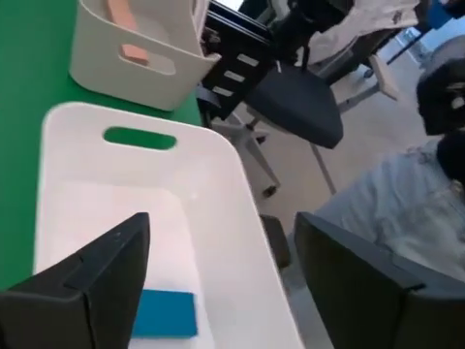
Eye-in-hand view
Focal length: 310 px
1. Camera view: the blue block seen at column 166, row 315 left or right of the gripper?
left
2. how far forward along the approach axis is the blue block seen at column 166, row 315 relative to the finger tips
(Unit: cm)
6.0
3. How far away is the white tray seen at column 219, row 184 from the hand's fingertips, in cm?
14.0
4. How far above or below the gripper's pointing line does the blue block seen at column 166, row 315 sit in the in-hand camera, in cm? Positive means up.
-9.5
